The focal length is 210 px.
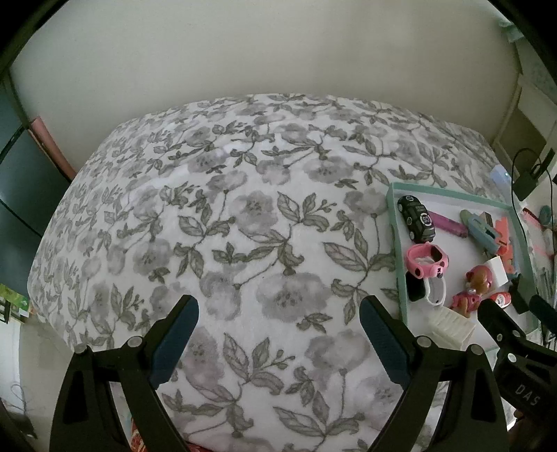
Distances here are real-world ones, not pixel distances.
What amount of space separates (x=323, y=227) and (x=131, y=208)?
33.7 cm

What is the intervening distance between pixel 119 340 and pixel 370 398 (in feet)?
1.063

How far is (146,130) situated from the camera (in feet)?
1.579

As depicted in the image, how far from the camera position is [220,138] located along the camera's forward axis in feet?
1.265

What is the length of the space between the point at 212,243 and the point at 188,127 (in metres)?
0.345

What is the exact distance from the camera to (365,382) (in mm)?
172

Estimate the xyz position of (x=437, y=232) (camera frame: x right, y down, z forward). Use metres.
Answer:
(0.222, -0.009, 0.238)

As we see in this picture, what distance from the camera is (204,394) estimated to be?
0.180 metres

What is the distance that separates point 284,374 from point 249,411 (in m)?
0.059

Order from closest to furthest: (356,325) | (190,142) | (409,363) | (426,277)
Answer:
(409,363) → (426,277) → (356,325) → (190,142)

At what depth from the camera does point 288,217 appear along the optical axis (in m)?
0.278

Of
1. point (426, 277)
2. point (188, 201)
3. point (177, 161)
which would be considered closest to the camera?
point (426, 277)

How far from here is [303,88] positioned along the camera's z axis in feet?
1.512

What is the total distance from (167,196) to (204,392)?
30.0cm

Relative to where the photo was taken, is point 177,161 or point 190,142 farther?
point 190,142

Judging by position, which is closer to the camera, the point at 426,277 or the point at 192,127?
the point at 426,277

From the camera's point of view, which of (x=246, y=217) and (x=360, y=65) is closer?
(x=246, y=217)

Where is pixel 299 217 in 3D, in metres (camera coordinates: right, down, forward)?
(0.028, -0.028, 0.277)

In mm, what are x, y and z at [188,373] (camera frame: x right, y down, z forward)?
(-101, 154, 193)

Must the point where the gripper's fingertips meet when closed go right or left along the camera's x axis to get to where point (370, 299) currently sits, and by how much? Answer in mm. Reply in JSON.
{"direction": "right", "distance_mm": 49}

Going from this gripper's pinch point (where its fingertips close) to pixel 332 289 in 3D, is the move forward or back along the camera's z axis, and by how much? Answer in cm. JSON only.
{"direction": "forward", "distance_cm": 9.7}

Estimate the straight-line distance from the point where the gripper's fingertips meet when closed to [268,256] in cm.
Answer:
12.6

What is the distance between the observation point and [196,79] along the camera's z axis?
1.525 feet

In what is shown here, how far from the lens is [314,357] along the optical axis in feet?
0.638

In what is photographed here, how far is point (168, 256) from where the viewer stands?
0.884 feet

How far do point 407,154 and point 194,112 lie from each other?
52.5cm

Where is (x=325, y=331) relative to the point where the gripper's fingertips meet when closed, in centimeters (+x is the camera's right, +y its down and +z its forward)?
(5.1, 6.2, 7.6)
